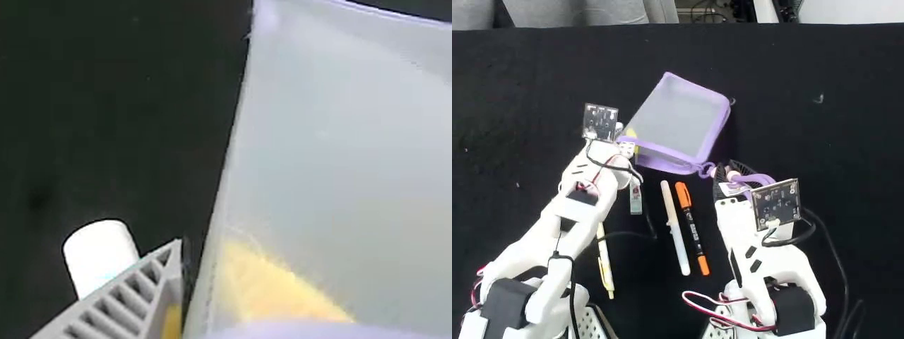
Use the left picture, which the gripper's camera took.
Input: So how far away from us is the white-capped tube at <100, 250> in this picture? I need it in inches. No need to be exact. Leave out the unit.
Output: 7
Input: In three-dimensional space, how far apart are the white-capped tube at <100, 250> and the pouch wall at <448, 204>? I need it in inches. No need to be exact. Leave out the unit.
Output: 5
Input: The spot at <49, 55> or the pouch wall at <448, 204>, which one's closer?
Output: pouch wall at <448, 204>
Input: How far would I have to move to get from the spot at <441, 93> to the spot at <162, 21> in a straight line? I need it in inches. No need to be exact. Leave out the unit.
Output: 5
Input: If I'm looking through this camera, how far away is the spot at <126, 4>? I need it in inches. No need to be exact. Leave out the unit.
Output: 11
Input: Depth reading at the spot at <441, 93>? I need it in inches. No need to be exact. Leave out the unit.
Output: 9
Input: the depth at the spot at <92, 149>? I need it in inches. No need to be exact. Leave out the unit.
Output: 9
